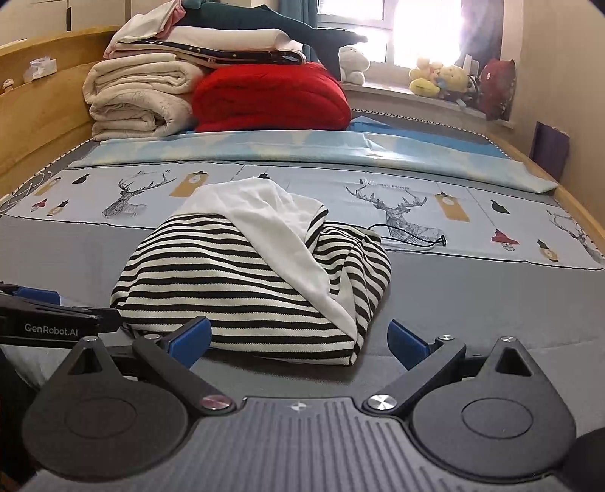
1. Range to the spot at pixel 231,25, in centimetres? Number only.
84.9
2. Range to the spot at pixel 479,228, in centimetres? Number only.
50.7
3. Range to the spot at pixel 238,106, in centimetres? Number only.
88.1
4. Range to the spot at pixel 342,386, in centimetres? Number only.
26.5
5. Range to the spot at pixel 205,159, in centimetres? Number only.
74.8
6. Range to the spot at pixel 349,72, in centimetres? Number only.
123.6
